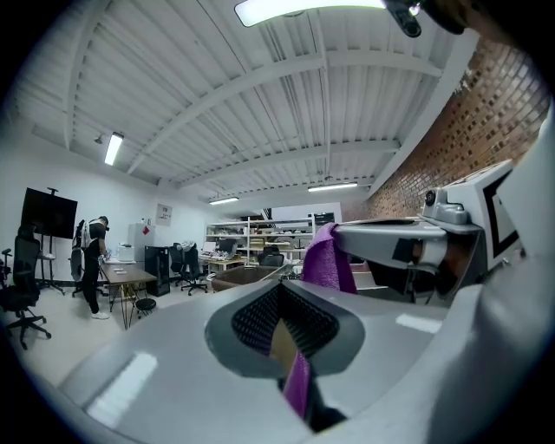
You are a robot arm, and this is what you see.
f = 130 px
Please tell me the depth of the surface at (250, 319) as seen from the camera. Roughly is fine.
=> 7 centimeters
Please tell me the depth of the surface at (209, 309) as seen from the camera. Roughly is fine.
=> 6 centimeters
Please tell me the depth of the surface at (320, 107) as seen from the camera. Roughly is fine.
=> 188 centimeters
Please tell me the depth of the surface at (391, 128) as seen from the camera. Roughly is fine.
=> 206 centimeters
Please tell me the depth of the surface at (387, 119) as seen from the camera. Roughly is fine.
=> 187 centimeters
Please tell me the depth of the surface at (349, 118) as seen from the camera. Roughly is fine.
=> 203 centimeters
